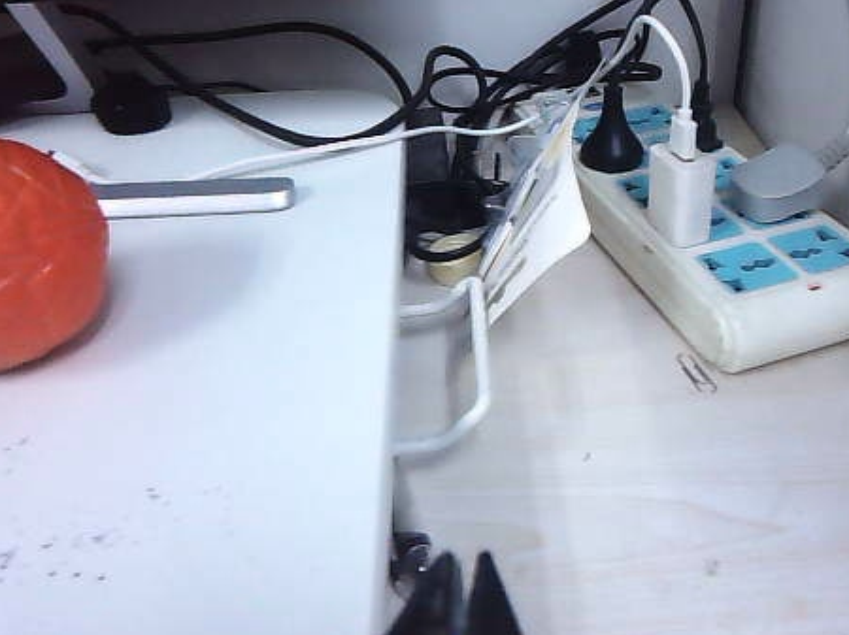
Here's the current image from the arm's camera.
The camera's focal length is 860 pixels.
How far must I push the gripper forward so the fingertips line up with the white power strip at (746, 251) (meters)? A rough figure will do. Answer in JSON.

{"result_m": 0.29}

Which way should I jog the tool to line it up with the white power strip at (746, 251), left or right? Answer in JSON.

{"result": "right"}

